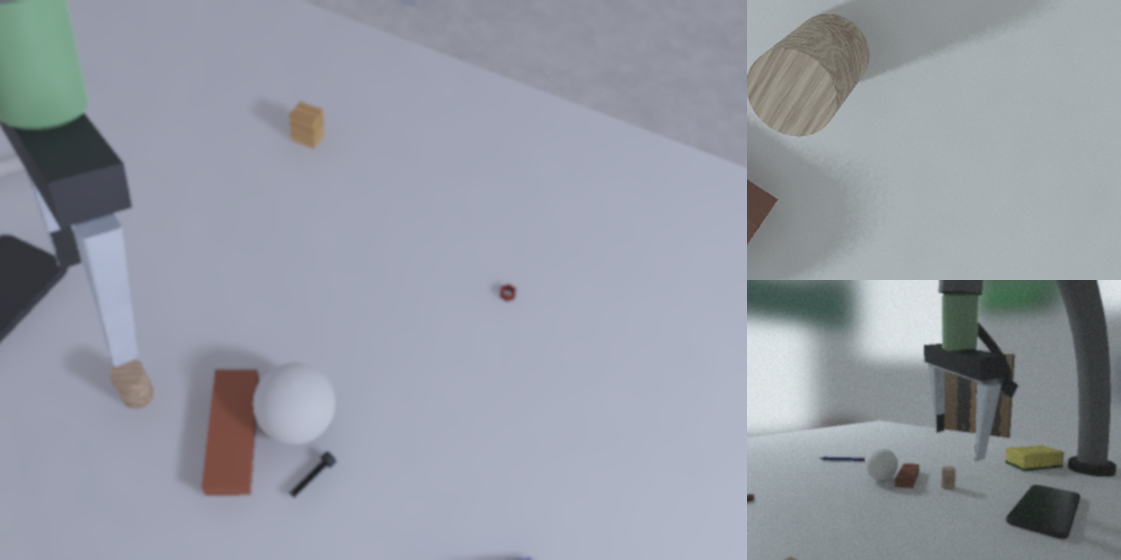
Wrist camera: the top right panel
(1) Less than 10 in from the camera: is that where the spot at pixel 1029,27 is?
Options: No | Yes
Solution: Yes
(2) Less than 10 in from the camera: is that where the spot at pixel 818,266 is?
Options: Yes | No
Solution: Yes
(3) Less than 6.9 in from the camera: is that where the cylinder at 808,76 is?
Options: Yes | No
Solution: Yes
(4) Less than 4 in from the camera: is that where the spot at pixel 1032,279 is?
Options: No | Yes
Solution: No
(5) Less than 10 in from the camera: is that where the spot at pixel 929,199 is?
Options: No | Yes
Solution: Yes
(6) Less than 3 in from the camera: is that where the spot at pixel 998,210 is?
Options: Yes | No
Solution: No
